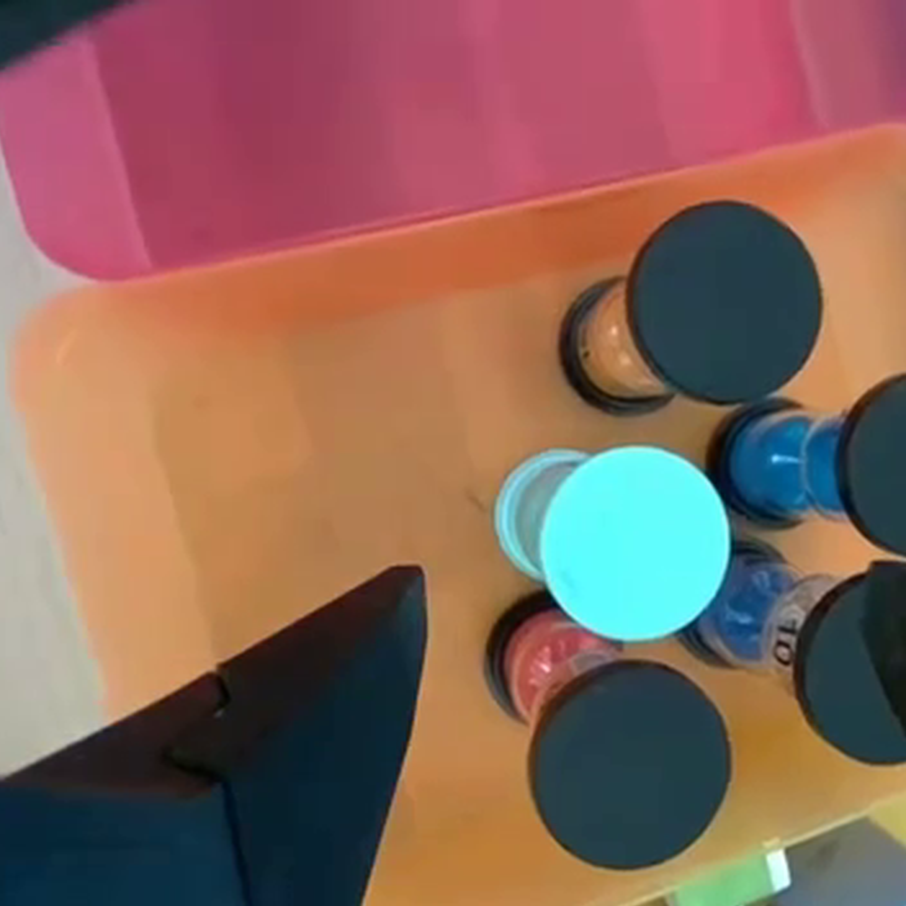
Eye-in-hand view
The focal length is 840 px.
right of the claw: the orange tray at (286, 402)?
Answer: No
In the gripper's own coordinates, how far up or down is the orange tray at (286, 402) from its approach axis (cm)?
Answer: 2.0 centimetres down
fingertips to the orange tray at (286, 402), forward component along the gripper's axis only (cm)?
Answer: 16.1 centimetres
